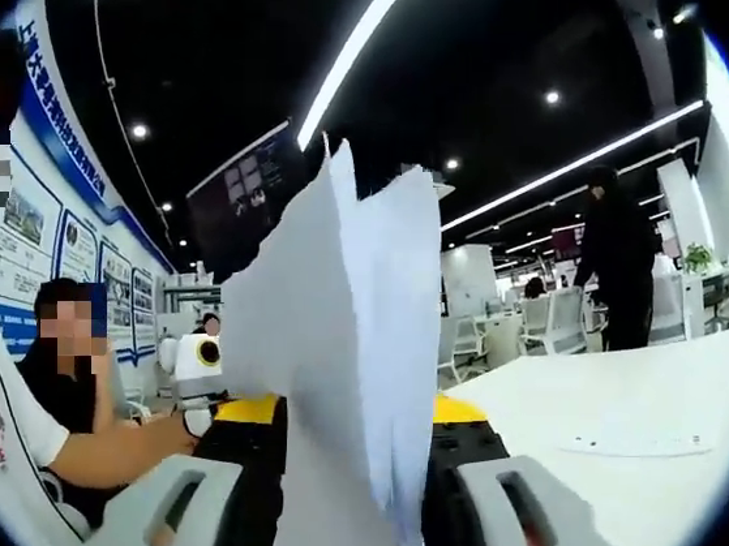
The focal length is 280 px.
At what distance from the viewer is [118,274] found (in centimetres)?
209.5

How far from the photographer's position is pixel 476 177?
380.0 cm

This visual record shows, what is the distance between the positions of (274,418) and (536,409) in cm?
58.8

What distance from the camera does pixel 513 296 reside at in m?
5.523

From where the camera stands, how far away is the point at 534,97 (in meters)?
2.105

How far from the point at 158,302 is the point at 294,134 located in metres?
4.406

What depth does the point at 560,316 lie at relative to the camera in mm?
1646

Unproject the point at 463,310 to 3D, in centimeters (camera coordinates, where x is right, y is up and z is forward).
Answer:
(216.1, -81.7, 567.4)

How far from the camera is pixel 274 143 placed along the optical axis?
2.394 ft

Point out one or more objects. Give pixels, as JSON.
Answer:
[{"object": "table", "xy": [663, 388]}, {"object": "loose sheet", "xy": [637, 443]}]

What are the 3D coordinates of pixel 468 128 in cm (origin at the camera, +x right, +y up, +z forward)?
(124.6, 169.6, 274.4)

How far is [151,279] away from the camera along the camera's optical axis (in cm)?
338.9

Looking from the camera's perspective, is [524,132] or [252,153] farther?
[524,132]

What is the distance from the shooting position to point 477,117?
256.5cm

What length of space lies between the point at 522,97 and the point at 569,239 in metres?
1.596

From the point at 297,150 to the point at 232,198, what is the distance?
303 millimetres

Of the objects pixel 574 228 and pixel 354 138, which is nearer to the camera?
pixel 574 228
